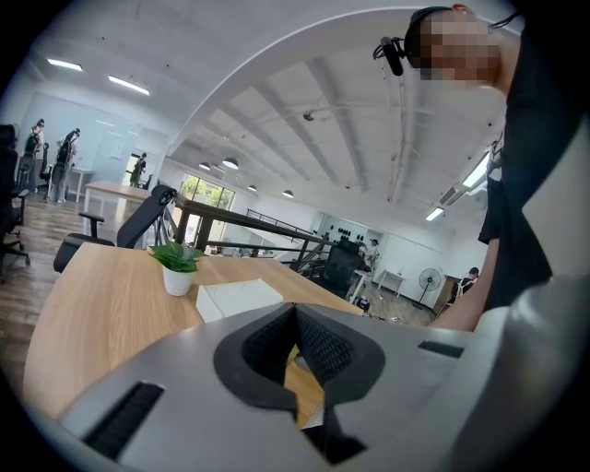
Q: Would the spot at [411, 268] be more than 10 feet from the camera in this shot? (Y/N)
A: Y.
Q: Which is farther from the spot the photo was taken from, the white pot at [179, 282] or the spot at [212, 163]?
A: The spot at [212, 163].
Q: camera to the spot at [298, 111] distance pls
I need it in feet.
A: ~8.8 feet.
Q: Which is closest to the camera between the spot at [360, 171] and the spot at [280, 191]?
A: The spot at [360, 171].
Q: How long would a straight line from the spot at [269, 201] to the white pot at [179, 282] be? I need it in feet.
A: ~20.3 feet.
Q: Please report the distance between the lens and the spot at [269, 201]. I need it in feet.
A: ~20.5 feet.
Q: depth of the spot at [282, 171]
I need it in feet.
A: ~19.3 feet.
